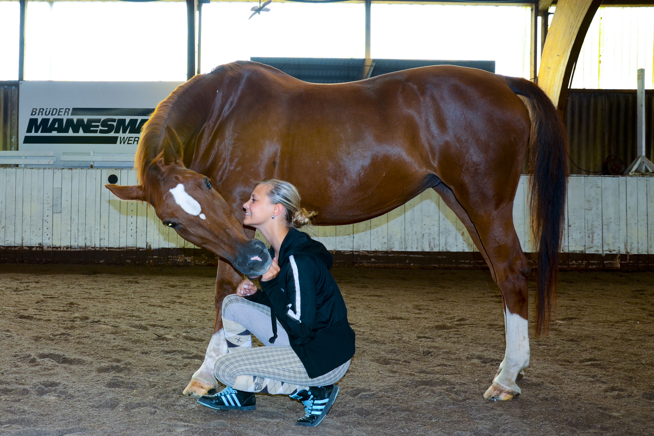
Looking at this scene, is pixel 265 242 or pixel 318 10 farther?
pixel 318 10

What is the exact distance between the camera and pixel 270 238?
1939 millimetres

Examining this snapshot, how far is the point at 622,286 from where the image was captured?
566cm

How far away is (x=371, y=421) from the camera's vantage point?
1.95 meters

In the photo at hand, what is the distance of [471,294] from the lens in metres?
5.13

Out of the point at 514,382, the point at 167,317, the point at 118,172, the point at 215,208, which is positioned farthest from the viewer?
the point at 118,172

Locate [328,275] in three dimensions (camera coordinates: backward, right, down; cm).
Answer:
(-185, 1, 22)

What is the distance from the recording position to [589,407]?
211 cm

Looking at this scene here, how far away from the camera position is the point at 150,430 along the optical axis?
1.83 metres

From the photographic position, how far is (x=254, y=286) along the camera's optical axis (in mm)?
2039

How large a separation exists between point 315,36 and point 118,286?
7.37 meters

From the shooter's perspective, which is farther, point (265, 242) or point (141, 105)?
point (141, 105)

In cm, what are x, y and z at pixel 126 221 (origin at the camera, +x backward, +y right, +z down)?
(-714, -294, 6)

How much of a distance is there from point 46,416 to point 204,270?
4.91 meters

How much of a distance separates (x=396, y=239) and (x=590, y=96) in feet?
23.6

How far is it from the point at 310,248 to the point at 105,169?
635cm

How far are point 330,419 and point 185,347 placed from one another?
1.39 meters

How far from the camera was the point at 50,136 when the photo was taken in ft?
28.7

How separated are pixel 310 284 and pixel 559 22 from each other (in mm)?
8806

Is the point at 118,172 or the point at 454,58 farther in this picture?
the point at 454,58

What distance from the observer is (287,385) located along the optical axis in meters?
1.99

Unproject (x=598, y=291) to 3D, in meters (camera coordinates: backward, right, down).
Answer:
(-5.35, 2.99, 0.81)

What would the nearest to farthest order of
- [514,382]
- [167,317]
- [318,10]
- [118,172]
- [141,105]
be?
[514,382]
[167,317]
[118,172]
[141,105]
[318,10]
